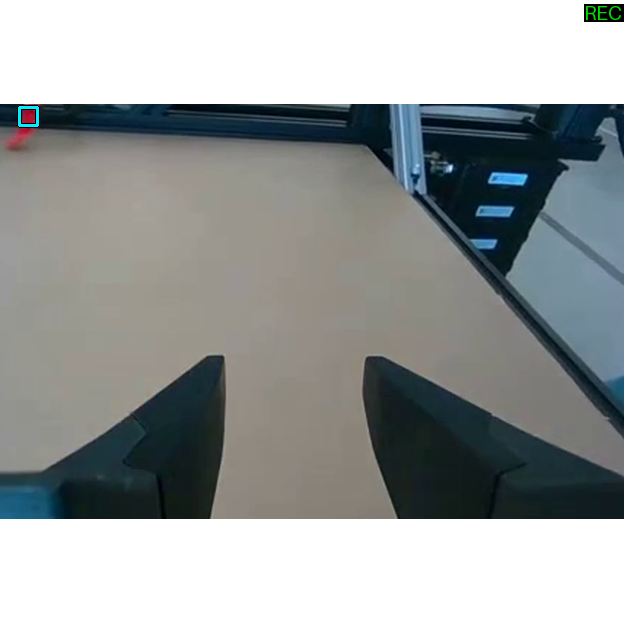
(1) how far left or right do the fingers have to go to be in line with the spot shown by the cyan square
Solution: left: 0.209 m
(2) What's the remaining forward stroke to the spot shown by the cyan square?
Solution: approximately 0.342 m
